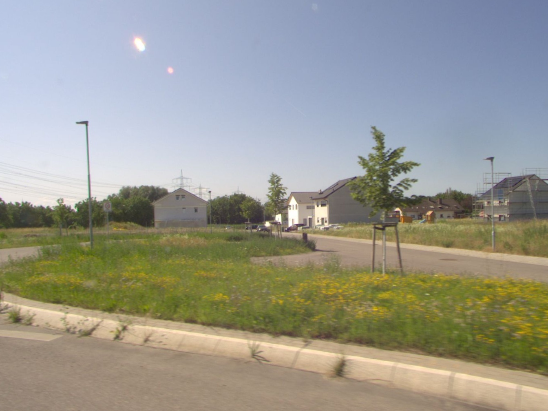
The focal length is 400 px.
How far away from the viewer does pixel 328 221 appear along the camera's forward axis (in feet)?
223

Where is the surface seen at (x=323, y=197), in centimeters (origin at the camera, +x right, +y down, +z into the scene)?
(868, -138, 6862)

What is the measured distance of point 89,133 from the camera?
21410 millimetres

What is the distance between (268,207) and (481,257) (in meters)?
12.8

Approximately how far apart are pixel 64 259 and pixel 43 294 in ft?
17.0

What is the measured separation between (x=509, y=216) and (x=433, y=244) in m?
54.3

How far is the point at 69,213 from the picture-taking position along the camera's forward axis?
44144mm

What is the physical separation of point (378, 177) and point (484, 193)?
7562 cm

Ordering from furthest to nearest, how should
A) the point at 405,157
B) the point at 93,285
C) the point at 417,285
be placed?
1. the point at 405,157
2. the point at 93,285
3. the point at 417,285

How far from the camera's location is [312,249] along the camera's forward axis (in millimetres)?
24597

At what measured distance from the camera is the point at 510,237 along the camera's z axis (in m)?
23.2

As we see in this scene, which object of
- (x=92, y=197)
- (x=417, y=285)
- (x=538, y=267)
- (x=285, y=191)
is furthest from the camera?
(x=285, y=191)

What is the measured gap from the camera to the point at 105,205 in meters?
30.1

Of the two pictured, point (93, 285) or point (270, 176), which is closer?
point (93, 285)

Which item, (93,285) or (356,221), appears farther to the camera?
(356,221)

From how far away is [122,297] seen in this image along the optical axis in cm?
651

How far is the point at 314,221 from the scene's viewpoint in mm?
77628

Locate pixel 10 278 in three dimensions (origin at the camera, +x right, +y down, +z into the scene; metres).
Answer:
(-5.49, 1.47, 8.55)

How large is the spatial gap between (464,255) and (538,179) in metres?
64.9

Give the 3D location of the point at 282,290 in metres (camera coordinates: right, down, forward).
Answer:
(0.16, 1.41, 6.89)

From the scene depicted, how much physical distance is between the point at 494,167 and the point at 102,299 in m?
21.5

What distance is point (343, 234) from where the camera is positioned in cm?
4525

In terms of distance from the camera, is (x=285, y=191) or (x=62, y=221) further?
(x=62, y=221)
